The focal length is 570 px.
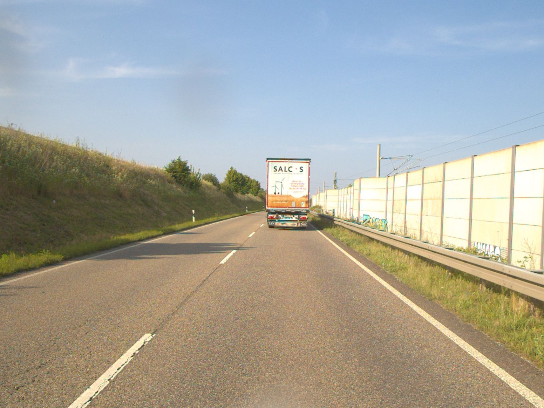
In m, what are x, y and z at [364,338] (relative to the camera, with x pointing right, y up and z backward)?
(1.09, -1.52, -6.69)

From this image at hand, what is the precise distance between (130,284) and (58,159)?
2575cm

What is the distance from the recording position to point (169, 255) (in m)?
16.7

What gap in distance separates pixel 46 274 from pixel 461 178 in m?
23.1

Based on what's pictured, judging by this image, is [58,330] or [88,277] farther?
[88,277]

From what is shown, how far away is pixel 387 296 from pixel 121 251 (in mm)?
10693

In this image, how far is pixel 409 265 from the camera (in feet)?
43.3

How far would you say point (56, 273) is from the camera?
12.4 meters

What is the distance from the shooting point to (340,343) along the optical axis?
622 cm

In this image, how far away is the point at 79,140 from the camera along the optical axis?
43195 millimetres

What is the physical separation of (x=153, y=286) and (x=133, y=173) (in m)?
42.9

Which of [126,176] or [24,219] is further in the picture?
[126,176]

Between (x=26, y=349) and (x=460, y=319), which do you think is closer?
(x=26, y=349)

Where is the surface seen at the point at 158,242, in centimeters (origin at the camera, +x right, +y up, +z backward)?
(-438, -143, -2212)

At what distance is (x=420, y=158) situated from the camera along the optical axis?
2237 inches

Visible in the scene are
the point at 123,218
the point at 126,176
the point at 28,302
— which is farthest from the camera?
the point at 126,176

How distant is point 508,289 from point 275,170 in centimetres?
2507

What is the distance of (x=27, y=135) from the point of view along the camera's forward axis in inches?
1294

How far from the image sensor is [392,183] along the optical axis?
4859cm

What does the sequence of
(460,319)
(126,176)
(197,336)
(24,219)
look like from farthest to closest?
(126,176) > (24,219) > (460,319) > (197,336)

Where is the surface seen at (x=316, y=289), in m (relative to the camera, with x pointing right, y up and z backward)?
(0.83, -1.50, -10.42)

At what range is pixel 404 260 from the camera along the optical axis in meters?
14.3

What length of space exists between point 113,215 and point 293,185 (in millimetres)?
10183
